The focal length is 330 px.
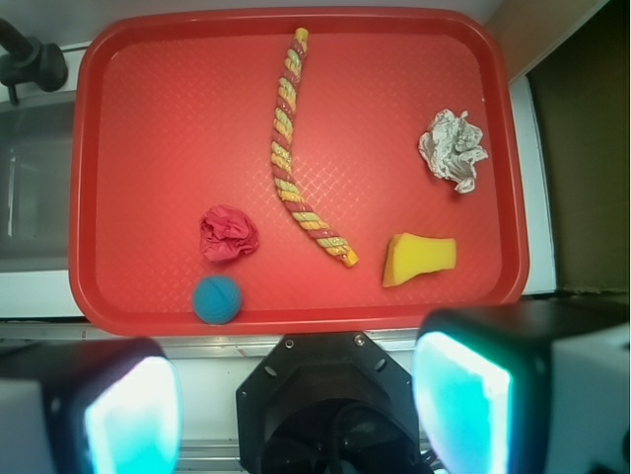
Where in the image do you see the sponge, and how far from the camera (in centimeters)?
(419, 260), 28.4 centimeters

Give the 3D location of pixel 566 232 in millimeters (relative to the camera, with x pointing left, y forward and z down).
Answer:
(-260, 299, -9)

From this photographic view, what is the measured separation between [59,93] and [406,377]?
1.406ft

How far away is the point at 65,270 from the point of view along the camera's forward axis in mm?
297

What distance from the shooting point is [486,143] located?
0.30 metres

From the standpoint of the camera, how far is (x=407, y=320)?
10.87 inches

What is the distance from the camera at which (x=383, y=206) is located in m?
0.30

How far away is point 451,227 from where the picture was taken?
300 millimetres

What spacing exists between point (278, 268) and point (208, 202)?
88 mm

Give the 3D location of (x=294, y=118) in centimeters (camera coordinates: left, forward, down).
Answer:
(0.5, 30.3, -11.6)

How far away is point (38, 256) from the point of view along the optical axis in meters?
0.30

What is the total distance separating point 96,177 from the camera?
0.30 m

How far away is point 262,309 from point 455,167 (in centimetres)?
21.4

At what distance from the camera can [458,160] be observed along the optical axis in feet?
0.91

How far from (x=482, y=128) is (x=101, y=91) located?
0.38 meters
